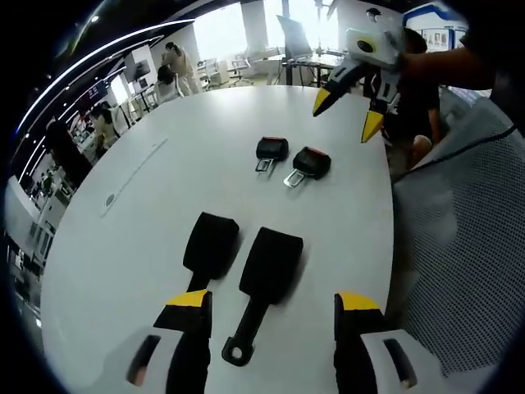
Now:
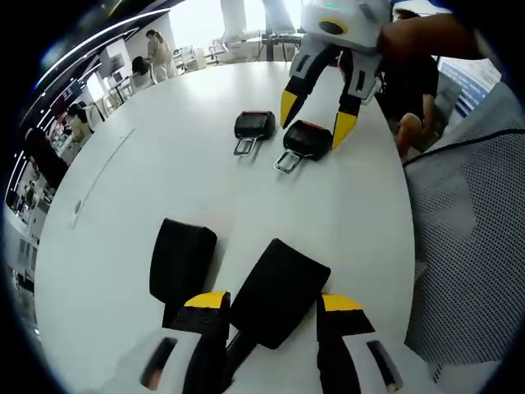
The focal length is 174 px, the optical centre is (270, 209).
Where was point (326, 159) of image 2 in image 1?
[325, 178]
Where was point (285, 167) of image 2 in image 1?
[292, 182]
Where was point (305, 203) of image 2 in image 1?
[306, 210]
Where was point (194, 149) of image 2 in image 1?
[222, 164]
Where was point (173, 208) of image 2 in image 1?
[203, 208]
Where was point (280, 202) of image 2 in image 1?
[287, 209]
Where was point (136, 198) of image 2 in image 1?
[170, 197]
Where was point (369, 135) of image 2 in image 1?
[365, 158]
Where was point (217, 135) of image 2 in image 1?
[241, 154]
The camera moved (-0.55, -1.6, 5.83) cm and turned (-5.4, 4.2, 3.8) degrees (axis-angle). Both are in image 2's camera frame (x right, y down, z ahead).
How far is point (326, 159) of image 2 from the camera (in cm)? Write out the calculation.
In image 1: (325, 178)
Lens distortion: small
With the camera's turn undone = (325, 178) rotated by (5.4, -4.2, -3.8) degrees = (310, 158)
Parallax in x = 310 − 326 = -16 px
Pixels from centre = 310 − 270 = 40 px
Depth = (focal length × move right − pixels from centre × move ahead) ÷ parallax = (174 × (-0.55) − 40 × 5.83) ÷ (-16) = (-95.7 − 233.2) ÷ (-16) = -328.9 ÷ (-16) = 20.6 cm
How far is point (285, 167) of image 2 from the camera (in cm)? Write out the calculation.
In image 1: (292, 182)
Lens distortion: small
With the camera's turn undone = (292, 182) rotated by (5.4, -4.2, -3.8) degrees = (277, 164)
Parallax in x = 277 − 285 = -8 px, too small to triangulate
Estimated depth ≈ 19.5 cm
